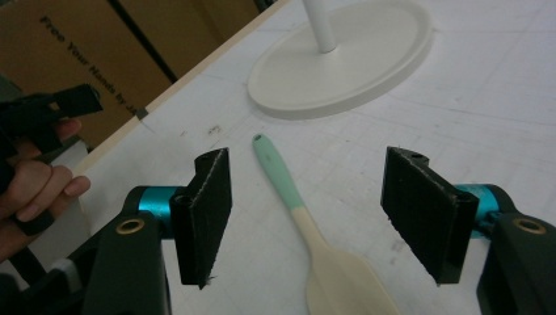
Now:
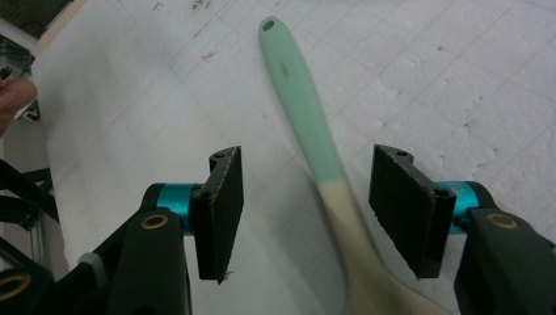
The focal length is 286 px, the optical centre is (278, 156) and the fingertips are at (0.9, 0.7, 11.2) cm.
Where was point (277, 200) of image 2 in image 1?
[267, 226]
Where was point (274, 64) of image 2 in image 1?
[262, 156]
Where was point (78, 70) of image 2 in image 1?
[118, 179]
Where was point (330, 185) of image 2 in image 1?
[297, 210]
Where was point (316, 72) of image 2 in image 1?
[286, 159]
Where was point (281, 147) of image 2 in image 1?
[269, 199]
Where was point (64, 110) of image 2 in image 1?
[105, 208]
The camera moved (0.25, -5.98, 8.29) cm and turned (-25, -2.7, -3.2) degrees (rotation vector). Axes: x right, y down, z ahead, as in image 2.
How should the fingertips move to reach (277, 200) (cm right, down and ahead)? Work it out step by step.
Same point in image 1: (267, 226)
Lens distortion: small
Without the rotation = (267, 226) rotated by (25, 2.7, 3.2) degrees = (280, 99)
Parallax in y = 99 - 200 = -101 px
Pixels from centre = 99 - 156 = -57 px
Depth = (focal length * move down - pixels from centre * move ahead) / parallax = (286 * (-5.98) - (-57) * 8.29) / (-101) = (-1710.28 - (-472.53)) / (-101) = -1237.75 / (-101) = 12.3 cm
Right of the camera = (x - centre x) * depth / focal length = (277 - 278) * 12.3 / 286 = 0.0 cm
Down from the camera = (y - centre y) * depth / focal length = (200 - 156) * 12.3 / 286 = 1.9 cm
From the fingertips = (right, down, depth) - fingertips = (0.0, 1.9, 12.3) - (0.9, 0.7, 11.2) = (-0.9, 1.2, 1.1) cm
Between the fingers? maybe
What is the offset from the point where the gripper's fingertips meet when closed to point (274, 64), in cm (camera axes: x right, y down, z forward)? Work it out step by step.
Same point in image 1: (262, 156)
Lens distortion: small
Without the rotation = (262, 156) rotated by (25, 2.7, 3.2) degrees = (279, 22)
Parallax in y = 22 - 64 = -42 px
Pixels from centre = 22 - 156 = -134 px
Depth = (focal length * move down - pixels from centre * move ahead) / parallax = (286 * (-5.98) - (-134) * 8.29) / (-42) = (-1710.28 - (-1110.86)) / (-42) = -599.42 / (-42) = 14.3 cm
Right of the camera = (x - centre x) * depth / focal length = (274 - 278) * 14.3 / 286 = -0.2 cm
Down from the camera = (y - centre y) * depth / focal length = (64 - 156) * 14.3 / 286 = -4.6 cm
From the fingertips = (right, down, depth) - fingertips = (-0.2, -4.6, 14.3) - (0.9, 0.7, 11.2) = (-1.1, -5.3, 3.1) cm
Between the fingers? no
